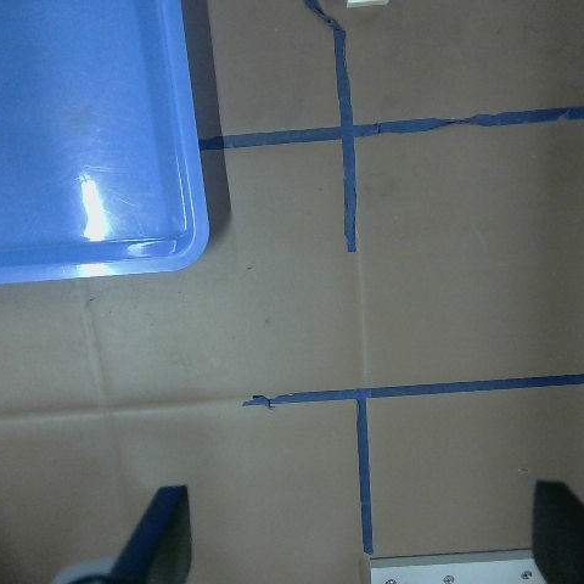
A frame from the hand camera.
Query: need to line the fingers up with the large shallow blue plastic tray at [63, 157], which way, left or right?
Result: Left.
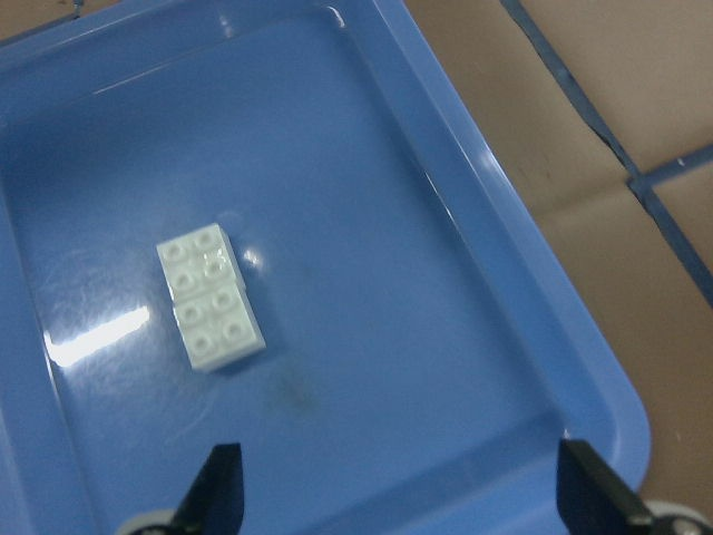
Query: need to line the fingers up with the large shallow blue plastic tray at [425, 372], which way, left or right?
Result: Right.
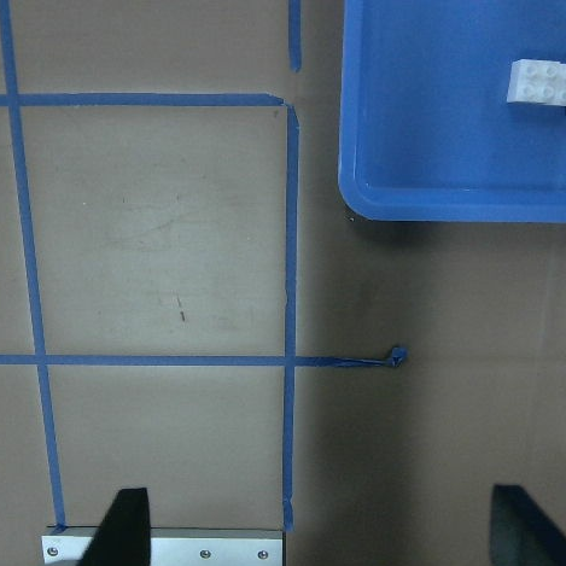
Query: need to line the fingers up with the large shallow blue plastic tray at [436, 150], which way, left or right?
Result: Right.
